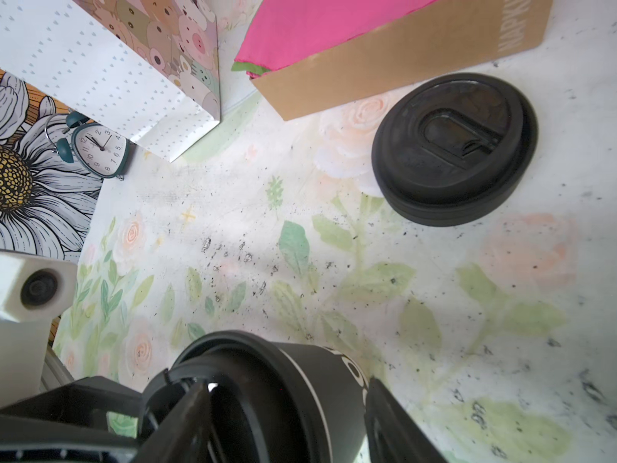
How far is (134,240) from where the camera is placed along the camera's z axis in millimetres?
382

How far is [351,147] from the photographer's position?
9.36 inches

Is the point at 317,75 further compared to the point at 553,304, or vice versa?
the point at 317,75

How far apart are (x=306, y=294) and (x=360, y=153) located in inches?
4.84

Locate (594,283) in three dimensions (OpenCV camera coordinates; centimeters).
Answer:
(15.0, 2.6, 14.8)

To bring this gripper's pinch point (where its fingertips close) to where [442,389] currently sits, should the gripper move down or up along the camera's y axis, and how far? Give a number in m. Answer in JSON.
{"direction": "down", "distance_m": 0.038}

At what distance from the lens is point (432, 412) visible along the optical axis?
0.164 metres

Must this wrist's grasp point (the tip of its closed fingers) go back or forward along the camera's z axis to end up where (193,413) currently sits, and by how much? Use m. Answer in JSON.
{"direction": "back", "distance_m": 0.022}

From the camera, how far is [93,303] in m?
0.403

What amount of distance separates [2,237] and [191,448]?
0.613 meters

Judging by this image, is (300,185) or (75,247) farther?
(75,247)

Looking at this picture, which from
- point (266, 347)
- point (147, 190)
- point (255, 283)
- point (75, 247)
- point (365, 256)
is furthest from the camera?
point (75, 247)

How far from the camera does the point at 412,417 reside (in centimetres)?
16.8

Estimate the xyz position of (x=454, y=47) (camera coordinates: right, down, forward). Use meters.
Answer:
(0.099, -0.118, 0.192)

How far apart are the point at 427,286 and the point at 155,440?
171 mm

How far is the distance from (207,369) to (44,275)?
0.115 m

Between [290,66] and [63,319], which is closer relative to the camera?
[290,66]

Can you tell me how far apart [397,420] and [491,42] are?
8.80 inches

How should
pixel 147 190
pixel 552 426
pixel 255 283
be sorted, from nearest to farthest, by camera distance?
pixel 552 426
pixel 255 283
pixel 147 190

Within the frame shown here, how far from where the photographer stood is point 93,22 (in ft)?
0.720

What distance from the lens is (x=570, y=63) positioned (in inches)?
7.01

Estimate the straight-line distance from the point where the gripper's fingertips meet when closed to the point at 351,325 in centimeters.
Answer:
11.4

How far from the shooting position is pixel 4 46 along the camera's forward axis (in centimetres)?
21.8

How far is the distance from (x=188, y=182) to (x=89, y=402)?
0.263 m

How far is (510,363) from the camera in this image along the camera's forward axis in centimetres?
15.4

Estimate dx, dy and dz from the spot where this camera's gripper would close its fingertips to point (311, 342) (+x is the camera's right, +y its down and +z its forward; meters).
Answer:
(0.009, 0.031, 0.118)

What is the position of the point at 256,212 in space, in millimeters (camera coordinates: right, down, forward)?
(-56, -18, 273)
